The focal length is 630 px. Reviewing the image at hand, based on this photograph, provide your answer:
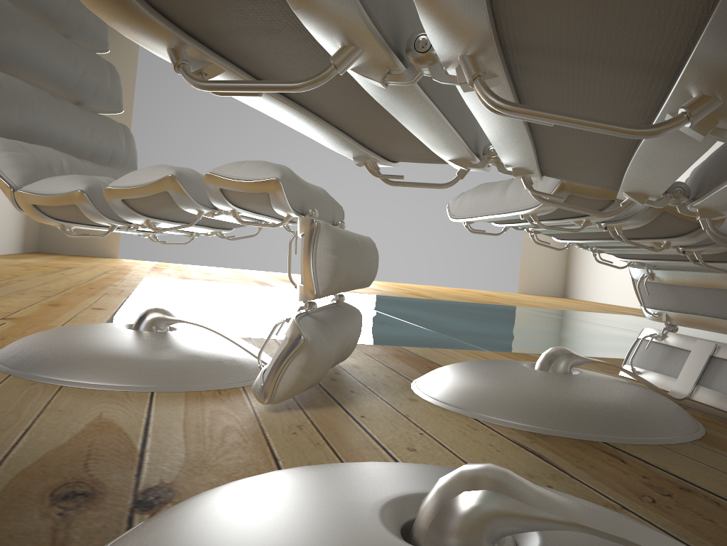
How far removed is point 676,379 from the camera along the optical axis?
1339 mm

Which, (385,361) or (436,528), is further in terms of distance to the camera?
(385,361)

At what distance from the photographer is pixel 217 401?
100 cm

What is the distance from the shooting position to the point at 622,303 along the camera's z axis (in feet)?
22.3

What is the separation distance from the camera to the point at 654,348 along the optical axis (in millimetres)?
1469

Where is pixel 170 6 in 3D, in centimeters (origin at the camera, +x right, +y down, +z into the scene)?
(-9, -12, 30)

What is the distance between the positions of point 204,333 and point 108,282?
6.86 feet

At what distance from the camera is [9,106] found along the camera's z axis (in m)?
1.09

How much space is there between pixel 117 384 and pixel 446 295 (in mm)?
4474

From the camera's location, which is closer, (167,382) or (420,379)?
(167,382)

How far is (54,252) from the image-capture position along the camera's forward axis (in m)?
6.16

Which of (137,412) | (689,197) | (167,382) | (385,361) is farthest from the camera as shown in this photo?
(385,361)

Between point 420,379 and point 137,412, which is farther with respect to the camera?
point 420,379

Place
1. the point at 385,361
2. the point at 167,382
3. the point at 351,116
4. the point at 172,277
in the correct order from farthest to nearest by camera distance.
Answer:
1. the point at 172,277
2. the point at 385,361
3. the point at 167,382
4. the point at 351,116

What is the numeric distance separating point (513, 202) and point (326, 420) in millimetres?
495

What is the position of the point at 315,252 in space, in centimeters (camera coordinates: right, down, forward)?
(-7, 0, 94)

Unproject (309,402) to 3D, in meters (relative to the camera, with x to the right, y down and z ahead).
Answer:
(-0.09, 0.25, 1.05)

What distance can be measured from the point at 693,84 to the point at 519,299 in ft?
19.2

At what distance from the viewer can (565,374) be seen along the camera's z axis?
119 cm

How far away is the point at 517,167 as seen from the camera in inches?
22.3

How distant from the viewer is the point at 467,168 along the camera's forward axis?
59cm

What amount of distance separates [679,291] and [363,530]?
1.18m

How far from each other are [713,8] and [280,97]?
28cm
